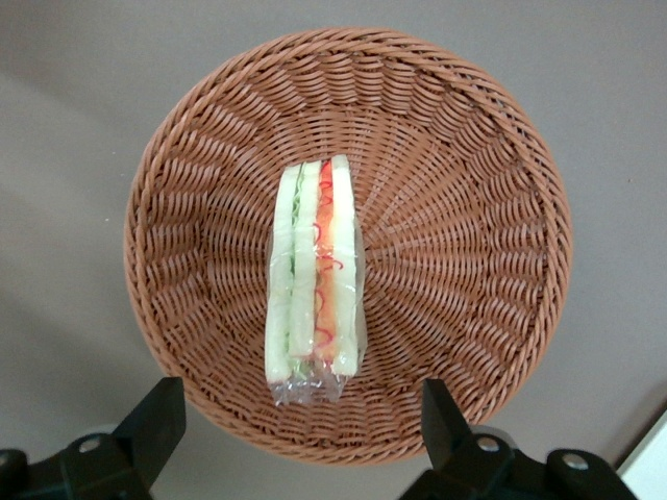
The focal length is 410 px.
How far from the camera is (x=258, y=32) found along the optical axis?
0.954ft

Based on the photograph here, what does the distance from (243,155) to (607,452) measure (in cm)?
38.4

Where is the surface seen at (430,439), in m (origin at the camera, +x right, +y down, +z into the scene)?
(0.031, 0.060, 0.132)

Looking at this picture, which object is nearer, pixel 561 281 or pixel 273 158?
pixel 561 281

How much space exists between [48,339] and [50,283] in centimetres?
4.9

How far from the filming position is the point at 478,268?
301 mm

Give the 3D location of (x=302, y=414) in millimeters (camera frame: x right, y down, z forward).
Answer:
(-26, 121, 308)

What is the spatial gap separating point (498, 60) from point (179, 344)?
30.7 cm

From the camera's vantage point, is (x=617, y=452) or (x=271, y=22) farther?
(x=617, y=452)

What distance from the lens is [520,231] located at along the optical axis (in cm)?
27.2

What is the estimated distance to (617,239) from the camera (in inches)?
12.13

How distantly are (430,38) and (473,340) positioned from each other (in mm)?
223

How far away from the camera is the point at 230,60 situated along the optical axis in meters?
0.244

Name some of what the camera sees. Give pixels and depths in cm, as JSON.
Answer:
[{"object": "basket", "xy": [470, 207], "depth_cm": 29.5}, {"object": "sandwich", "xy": [314, 274], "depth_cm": 22.5}]

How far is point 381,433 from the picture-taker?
0.966 feet

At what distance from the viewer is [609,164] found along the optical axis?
11.75 inches

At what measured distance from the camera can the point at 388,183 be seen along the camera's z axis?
29.1 centimetres

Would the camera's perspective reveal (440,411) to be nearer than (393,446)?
Yes
